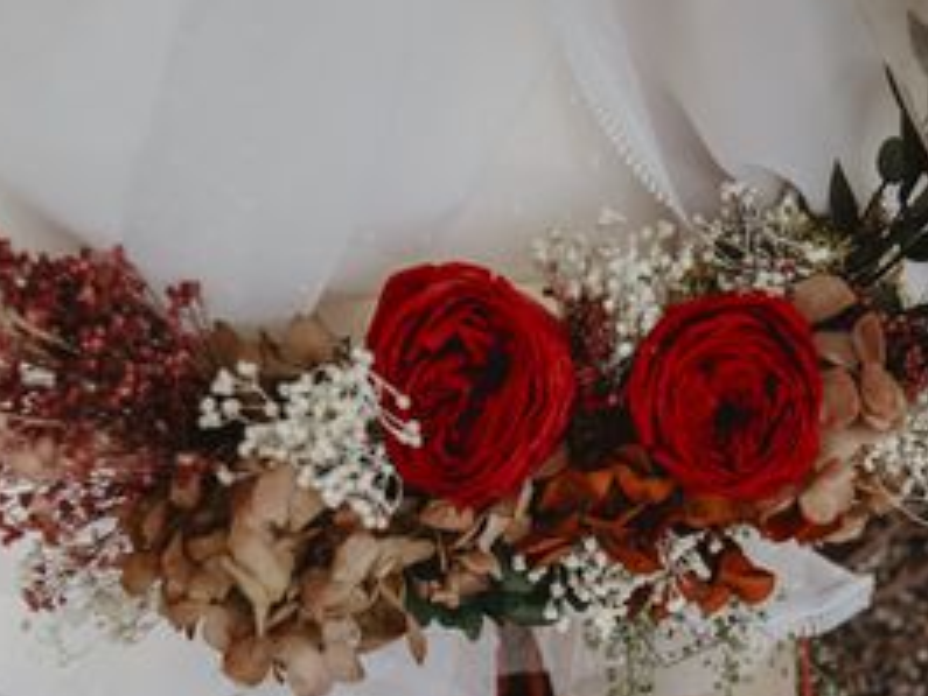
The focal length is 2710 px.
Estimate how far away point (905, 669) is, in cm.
95.8
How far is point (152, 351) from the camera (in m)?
0.680
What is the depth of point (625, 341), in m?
0.708
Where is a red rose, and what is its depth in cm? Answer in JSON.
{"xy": [471, 379], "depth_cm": 66.6}
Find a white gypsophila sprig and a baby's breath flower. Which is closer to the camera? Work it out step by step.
White gypsophila sprig: at (656, 627), depth ≈ 79.1 cm
Baby's breath flower: at (320, 431), depth ≈ 67.4 cm
Depths: 67.4 < 79.1
Closer: baby's breath flower
